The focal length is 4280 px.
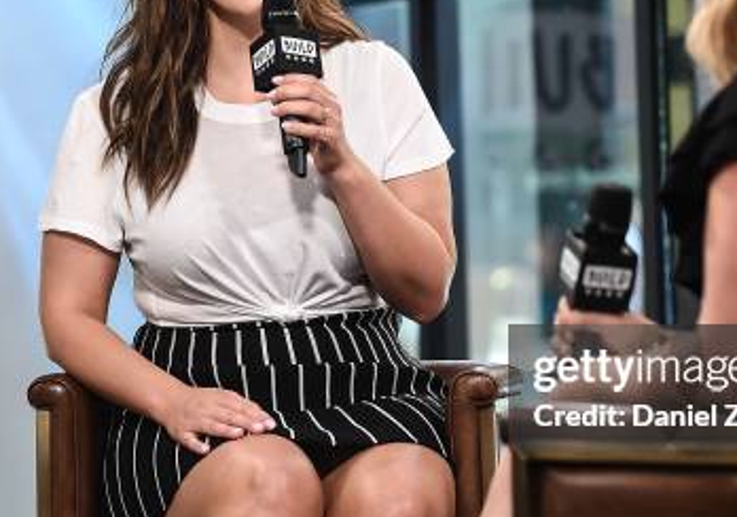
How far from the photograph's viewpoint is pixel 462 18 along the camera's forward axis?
9.93m

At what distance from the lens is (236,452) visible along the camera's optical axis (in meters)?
5.40

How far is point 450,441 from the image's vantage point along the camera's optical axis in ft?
19.0

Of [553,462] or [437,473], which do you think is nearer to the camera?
[553,462]

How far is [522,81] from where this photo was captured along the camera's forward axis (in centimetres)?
982

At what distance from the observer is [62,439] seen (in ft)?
19.5

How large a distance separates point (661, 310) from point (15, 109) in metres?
1.76

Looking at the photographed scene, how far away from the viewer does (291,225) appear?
5.88m

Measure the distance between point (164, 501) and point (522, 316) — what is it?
172 inches

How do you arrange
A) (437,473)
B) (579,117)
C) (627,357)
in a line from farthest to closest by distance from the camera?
(579,117)
(437,473)
(627,357)

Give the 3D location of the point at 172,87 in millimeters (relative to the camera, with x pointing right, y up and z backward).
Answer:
(-274, 239, -5989)

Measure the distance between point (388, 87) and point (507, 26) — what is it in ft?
12.2

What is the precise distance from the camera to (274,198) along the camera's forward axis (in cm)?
590

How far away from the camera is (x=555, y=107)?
9676 millimetres

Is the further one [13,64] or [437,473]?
[13,64]

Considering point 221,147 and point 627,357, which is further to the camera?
point 221,147

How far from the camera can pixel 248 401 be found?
5.62 meters

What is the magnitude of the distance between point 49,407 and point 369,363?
46cm

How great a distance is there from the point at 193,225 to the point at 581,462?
1991 millimetres

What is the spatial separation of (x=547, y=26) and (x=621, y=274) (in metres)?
5.76

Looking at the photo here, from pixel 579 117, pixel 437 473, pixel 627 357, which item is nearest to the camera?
pixel 627 357

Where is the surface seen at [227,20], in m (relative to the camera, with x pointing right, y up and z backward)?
(-0.20, 0.34, -6.07)

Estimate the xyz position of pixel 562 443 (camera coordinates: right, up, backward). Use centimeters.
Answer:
(18, -17, -395)
